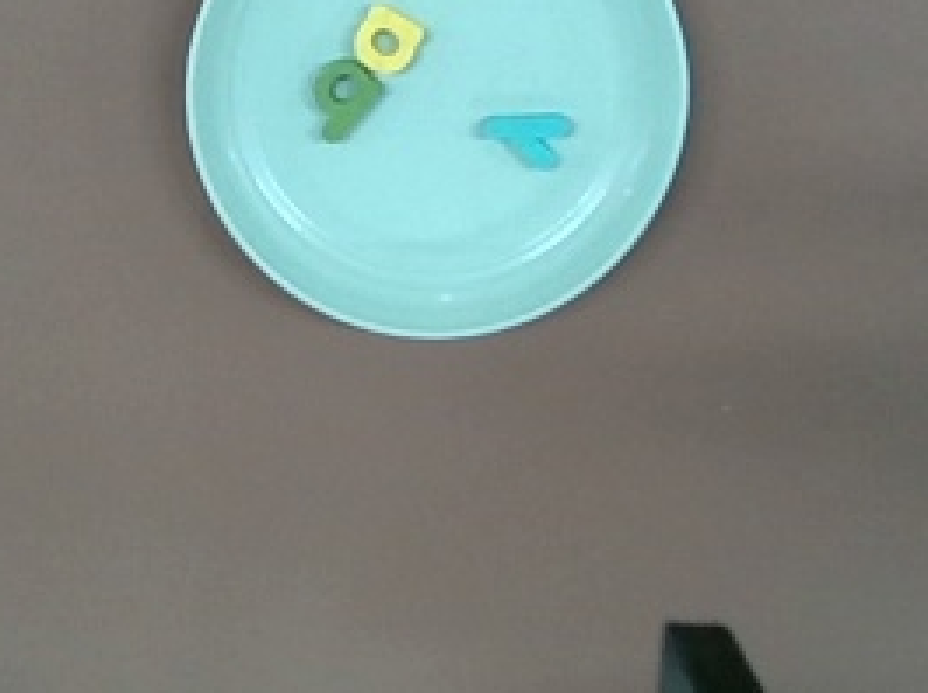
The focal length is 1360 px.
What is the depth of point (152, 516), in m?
0.610
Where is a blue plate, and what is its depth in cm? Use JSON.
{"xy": [428, 225], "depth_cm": 57.2}
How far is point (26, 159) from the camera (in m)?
0.574
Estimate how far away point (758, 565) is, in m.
0.608
